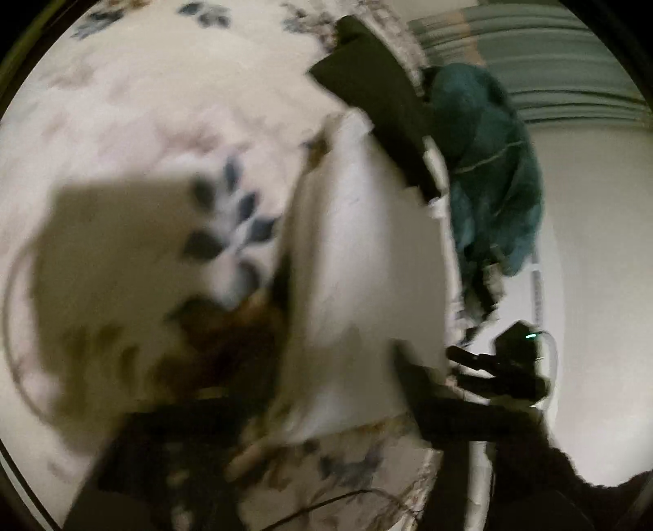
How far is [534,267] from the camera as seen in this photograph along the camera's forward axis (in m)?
0.78

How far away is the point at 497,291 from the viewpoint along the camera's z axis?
0.64 meters

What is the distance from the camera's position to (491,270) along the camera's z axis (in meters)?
0.68

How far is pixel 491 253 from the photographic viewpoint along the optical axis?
72.6cm

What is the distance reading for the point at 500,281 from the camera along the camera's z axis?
2.203 feet

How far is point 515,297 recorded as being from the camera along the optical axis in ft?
2.64

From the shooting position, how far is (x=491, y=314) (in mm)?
628
